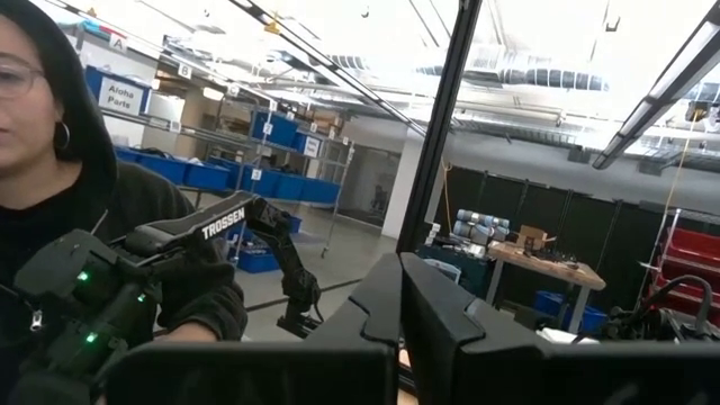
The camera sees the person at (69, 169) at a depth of 0.51 m.
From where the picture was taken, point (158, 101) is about 3.63 m away.
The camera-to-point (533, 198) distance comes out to 4.19 m.
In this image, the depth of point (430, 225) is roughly 2.81 m.
